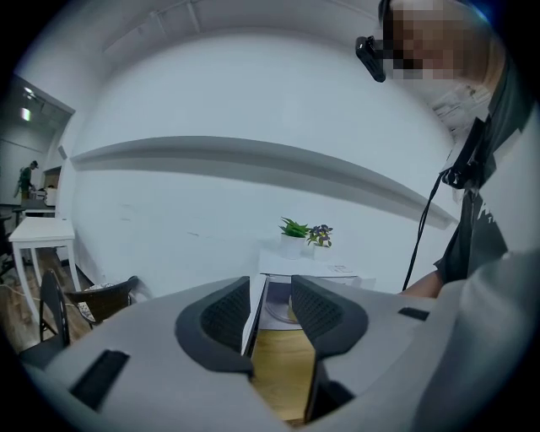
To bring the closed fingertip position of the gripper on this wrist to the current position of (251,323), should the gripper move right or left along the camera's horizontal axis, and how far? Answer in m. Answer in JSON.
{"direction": "left", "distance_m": 0.039}

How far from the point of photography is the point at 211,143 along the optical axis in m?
0.57

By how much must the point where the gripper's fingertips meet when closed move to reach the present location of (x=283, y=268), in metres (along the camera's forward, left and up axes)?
(0.314, -0.034, -0.130)

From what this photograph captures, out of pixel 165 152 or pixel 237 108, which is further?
pixel 165 152

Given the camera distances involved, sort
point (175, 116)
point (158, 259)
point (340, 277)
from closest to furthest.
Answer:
point (340, 277) → point (175, 116) → point (158, 259)

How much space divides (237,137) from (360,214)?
2.734ft

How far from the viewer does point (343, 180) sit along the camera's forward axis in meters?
0.71

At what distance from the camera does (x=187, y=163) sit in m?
0.65

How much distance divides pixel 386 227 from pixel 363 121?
2.387 ft

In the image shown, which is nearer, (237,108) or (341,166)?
(237,108)

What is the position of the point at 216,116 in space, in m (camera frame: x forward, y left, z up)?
(0.503, 0.267, 0.488)

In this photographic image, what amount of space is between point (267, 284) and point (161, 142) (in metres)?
0.91

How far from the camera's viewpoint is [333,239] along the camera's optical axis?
2.330 feet

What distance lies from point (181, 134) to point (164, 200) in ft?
1.33

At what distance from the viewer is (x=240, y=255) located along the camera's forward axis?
0.68 m

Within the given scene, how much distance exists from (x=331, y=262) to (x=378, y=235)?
1.777 ft

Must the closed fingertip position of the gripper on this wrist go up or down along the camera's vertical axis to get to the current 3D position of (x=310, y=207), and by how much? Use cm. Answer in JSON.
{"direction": "up", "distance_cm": 10.0}

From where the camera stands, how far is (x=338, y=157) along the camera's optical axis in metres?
0.54

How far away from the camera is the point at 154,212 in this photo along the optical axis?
638 millimetres

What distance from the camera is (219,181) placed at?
2.189 ft

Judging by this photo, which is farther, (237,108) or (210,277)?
(210,277)

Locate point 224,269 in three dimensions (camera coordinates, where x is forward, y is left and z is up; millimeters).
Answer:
(669, 261, -304)

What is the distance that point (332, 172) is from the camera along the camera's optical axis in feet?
2.31

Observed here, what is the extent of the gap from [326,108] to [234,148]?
0.55 metres

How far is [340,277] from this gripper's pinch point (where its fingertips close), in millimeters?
403

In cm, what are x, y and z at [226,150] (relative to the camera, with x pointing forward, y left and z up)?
(65.3, 25.1, 37.2)

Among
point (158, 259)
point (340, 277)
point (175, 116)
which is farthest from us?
point (158, 259)
